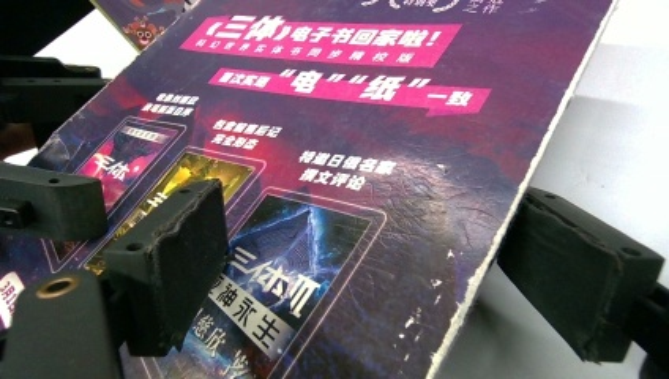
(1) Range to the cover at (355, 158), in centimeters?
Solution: approximately 9.3cm
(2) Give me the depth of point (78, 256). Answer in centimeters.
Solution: approximately 11.0cm
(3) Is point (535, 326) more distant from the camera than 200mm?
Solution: nope
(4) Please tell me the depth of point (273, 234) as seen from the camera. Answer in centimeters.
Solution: approximately 8.9cm
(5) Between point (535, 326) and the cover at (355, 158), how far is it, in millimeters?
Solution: approximately 75mm
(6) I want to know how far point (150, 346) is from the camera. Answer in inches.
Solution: approximately 2.6in
